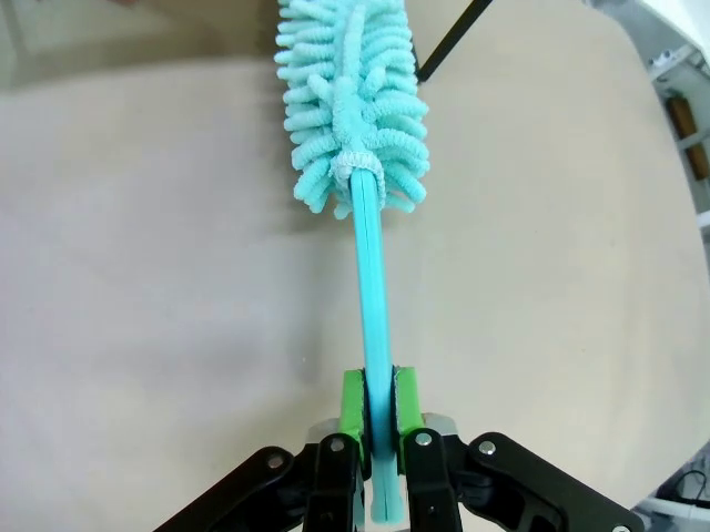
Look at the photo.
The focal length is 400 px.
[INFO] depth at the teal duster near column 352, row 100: 14.8 cm
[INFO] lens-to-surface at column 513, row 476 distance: 8.5 cm
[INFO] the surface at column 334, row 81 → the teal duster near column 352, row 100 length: 1.3 cm
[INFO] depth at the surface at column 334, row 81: 15.1 cm
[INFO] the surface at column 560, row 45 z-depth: 35.0 cm
